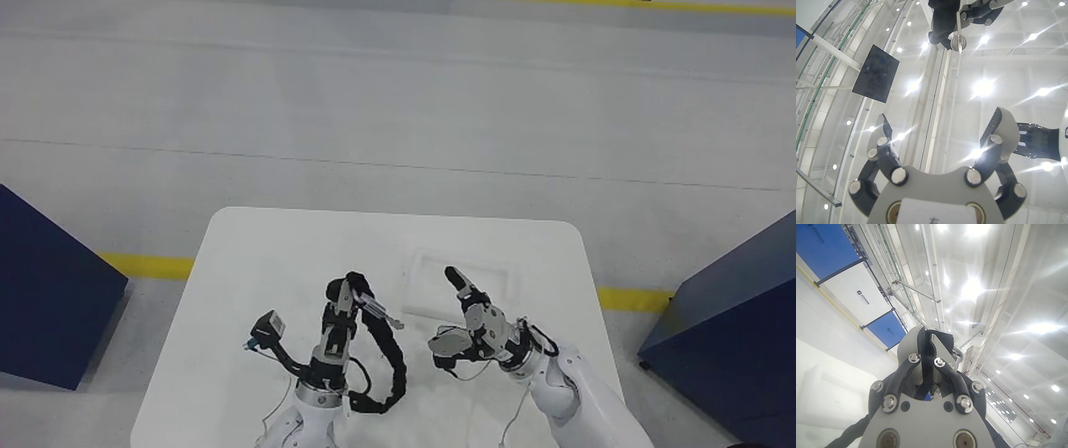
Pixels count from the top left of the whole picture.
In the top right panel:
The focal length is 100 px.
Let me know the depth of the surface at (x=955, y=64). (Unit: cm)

390.5 cm

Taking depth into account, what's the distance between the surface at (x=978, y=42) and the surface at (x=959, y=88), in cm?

173.2 cm

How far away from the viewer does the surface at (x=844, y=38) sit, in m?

3.740 m

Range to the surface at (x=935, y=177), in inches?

2.4 in

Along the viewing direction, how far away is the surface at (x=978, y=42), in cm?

357.8 cm

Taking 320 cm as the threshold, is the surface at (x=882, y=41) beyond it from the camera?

yes

